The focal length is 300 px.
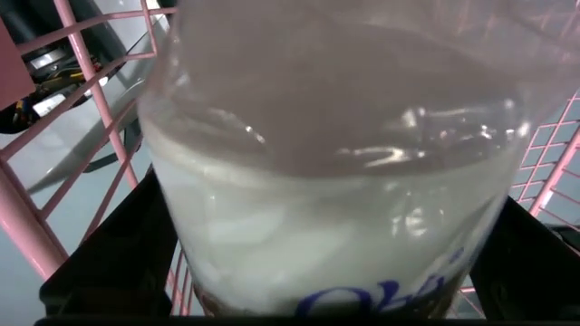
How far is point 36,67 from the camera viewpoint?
20.40 inches

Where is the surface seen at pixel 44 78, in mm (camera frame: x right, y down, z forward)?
(-469, -169, 583)

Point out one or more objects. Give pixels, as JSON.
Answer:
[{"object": "milky bottle", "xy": [334, 208]}]

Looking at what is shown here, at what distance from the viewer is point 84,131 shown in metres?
0.573

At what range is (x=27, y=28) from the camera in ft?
1.549

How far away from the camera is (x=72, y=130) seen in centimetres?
56.7

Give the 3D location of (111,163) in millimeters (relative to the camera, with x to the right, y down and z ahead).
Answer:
(-372, -3, 640)

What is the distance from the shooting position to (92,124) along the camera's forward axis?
0.567m

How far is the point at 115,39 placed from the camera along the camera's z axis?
52.3cm

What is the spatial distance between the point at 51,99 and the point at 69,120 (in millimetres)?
77

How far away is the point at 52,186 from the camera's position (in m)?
0.629

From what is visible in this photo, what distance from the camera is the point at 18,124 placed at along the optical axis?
22.11 inches
